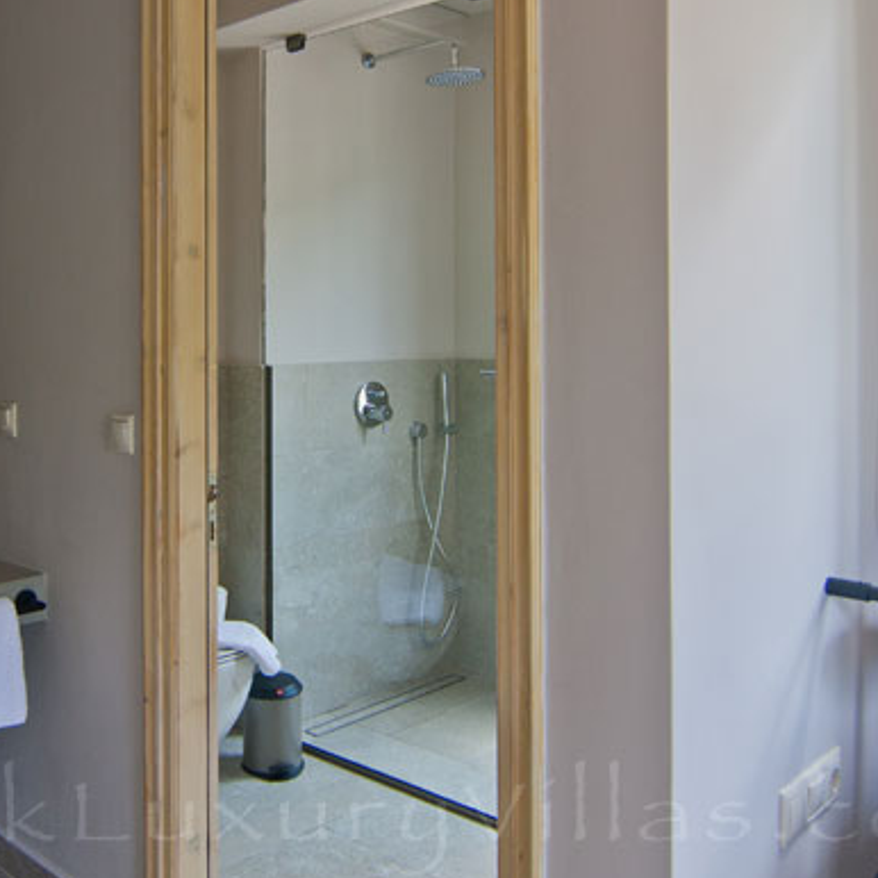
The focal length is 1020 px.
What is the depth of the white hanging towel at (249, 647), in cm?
295.0
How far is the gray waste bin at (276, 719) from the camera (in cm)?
301.8
